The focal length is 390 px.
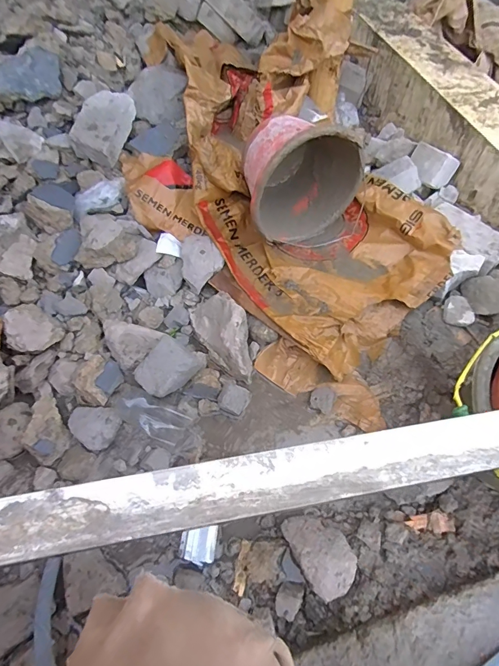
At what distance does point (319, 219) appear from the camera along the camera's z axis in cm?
85.9

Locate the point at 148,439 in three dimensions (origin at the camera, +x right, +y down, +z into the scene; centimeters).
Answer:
(-17.7, 18.7, 67.8)

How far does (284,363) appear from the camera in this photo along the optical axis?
75.3cm

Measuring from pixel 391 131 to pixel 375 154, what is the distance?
13.7 centimetres

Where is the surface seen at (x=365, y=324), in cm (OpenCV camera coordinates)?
(22.7, -1.7, 76.0)

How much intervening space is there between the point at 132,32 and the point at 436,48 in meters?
0.850

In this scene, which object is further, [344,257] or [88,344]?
[344,257]

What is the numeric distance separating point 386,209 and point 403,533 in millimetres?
617

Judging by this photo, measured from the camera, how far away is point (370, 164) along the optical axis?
1.040 m

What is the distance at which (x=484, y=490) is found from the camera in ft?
2.088

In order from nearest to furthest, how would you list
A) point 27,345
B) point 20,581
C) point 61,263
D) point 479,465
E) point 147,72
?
1. point 479,465
2. point 20,581
3. point 27,345
4. point 61,263
5. point 147,72

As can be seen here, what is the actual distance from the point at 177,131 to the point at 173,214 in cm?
24.4

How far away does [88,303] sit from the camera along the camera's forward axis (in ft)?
2.573

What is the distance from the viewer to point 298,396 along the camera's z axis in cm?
72.9

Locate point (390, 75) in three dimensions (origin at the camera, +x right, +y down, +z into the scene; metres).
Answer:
(0.399, -0.732, 1.100)

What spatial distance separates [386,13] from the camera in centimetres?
116.8

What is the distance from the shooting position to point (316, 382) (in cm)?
73.9

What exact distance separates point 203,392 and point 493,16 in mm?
1561

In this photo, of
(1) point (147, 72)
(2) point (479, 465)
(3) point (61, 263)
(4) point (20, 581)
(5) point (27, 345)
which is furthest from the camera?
(1) point (147, 72)

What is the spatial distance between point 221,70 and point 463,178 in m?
0.685

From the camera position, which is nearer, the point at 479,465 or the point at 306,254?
the point at 479,465

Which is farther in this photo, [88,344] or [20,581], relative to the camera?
[88,344]

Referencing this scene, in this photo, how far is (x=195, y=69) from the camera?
977 millimetres
